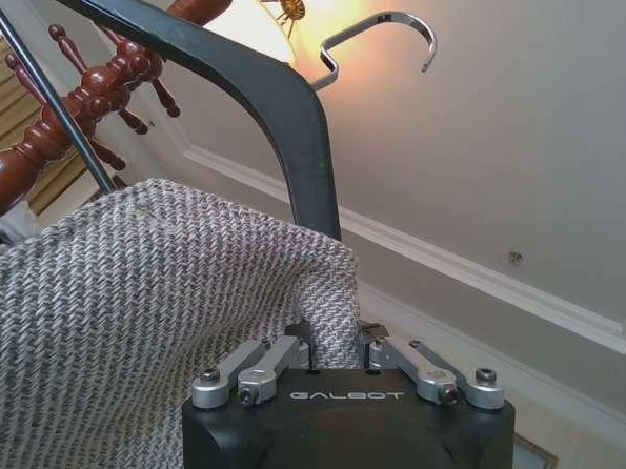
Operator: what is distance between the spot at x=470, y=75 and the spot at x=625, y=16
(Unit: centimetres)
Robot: Roughly 54.5 cm.
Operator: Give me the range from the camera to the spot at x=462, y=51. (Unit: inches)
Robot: Roughly 64.5 in.
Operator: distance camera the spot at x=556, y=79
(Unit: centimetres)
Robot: Roughly 150.4 cm.
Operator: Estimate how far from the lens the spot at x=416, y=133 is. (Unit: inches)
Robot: Roughly 84.9 in.
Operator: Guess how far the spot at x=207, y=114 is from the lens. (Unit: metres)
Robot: Roughly 3.440 m.
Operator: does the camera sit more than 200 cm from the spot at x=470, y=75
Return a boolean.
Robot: False
